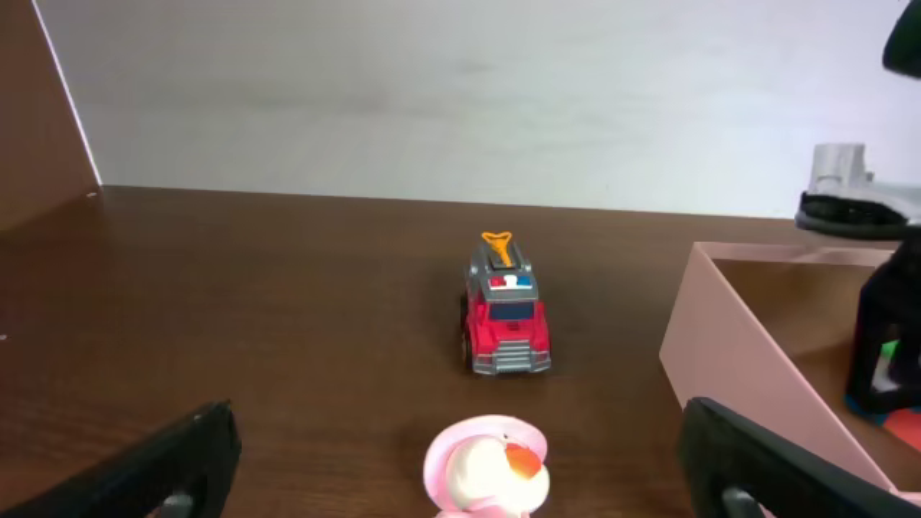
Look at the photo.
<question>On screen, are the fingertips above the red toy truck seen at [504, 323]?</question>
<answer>no</answer>
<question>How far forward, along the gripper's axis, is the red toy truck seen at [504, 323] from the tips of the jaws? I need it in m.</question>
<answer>0.211</answer>
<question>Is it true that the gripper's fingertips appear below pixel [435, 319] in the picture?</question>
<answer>yes</answer>
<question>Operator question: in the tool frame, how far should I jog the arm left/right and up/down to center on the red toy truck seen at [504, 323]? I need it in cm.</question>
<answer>3.1 to the right, 11.6 down</answer>
